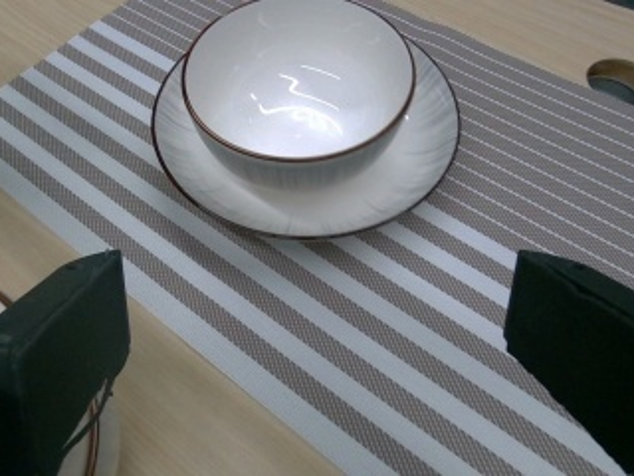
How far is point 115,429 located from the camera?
0.17 meters

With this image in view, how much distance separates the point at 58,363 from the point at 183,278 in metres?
0.18

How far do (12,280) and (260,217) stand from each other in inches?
5.78

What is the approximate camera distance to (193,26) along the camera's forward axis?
337 millimetres

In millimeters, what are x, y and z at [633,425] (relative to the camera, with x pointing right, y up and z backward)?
(48, -28, -70)

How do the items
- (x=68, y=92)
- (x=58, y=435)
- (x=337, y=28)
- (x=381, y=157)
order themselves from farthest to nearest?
(x=68, y=92), (x=381, y=157), (x=337, y=28), (x=58, y=435)

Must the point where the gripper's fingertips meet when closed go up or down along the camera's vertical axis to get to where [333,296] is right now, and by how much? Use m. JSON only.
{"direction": "down", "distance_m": 0.025}

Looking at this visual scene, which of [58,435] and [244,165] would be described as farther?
[244,165]

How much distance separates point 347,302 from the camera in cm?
23.6

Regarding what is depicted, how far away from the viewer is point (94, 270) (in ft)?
0.25

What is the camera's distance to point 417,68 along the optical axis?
287 millimetres

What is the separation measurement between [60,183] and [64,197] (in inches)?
0.48

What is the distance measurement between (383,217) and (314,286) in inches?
2.09

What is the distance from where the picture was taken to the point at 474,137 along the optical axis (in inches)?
11.58

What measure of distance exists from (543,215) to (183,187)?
21.1 centimetres

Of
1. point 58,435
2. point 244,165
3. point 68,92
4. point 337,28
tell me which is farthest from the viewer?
point 68,92

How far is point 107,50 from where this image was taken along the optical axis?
1.052 ft

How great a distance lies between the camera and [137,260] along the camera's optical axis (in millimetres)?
240

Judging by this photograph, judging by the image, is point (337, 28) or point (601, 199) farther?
point (601, 199)

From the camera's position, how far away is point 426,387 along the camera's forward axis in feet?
0.71

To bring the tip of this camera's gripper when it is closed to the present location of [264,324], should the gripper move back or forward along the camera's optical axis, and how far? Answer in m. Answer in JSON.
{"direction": "forward", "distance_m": 0.115}

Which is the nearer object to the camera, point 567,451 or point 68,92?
point 567,451

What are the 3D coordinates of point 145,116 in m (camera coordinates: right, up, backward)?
(-0.120, 0.085, -0.291)

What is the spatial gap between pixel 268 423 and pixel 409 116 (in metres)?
0.20

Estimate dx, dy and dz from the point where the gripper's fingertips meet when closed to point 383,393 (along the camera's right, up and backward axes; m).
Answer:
(0.033, -0.070, -0.102)

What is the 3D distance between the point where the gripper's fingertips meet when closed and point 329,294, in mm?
127

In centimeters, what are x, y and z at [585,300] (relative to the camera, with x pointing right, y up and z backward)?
(4.5, -1.0, -7.6)
